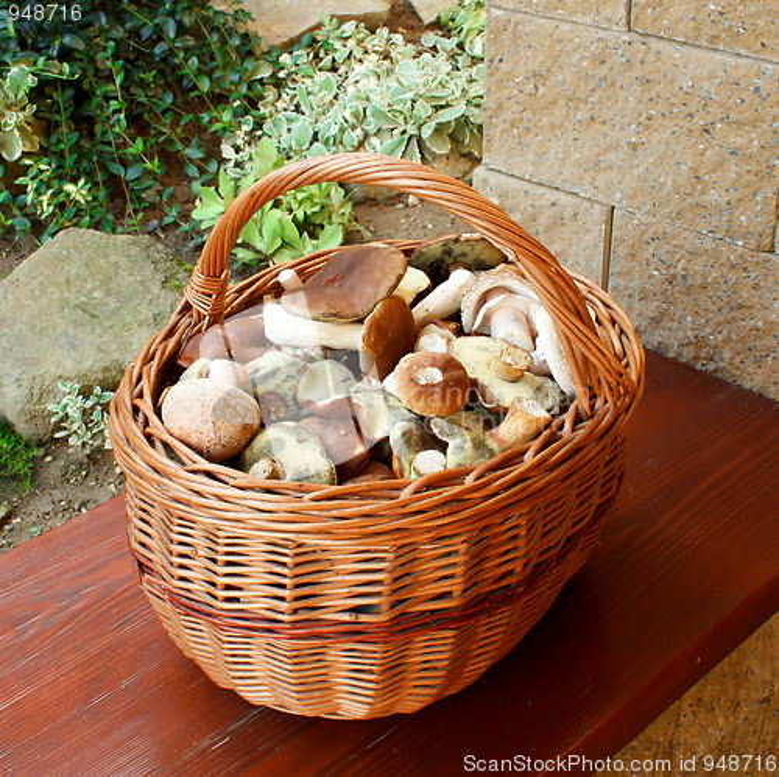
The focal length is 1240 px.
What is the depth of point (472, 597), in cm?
93.1
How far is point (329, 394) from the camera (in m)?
1.002
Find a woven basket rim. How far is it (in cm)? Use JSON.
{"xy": [348, 495], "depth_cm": 90.6}
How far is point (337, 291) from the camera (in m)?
1.041
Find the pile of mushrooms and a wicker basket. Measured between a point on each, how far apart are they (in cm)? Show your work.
Pile of mushrooms: pixel (376, 369), depth: about 101.9 cm
Wicker basket: pixel (368, 542), depth: about 87.2 cm
Gap in the image plane: about 12.4 cm
Depth gap = 101.9 - 87.2 = 14.7 cm
Straight-line distance = sqrt(gap in the image plane^2 + depth gap^2) = sqrt(12.4^2 + 14.7^2) = 19.2 cm
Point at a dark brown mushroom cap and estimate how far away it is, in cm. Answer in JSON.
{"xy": [348, 284], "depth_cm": 104.6}
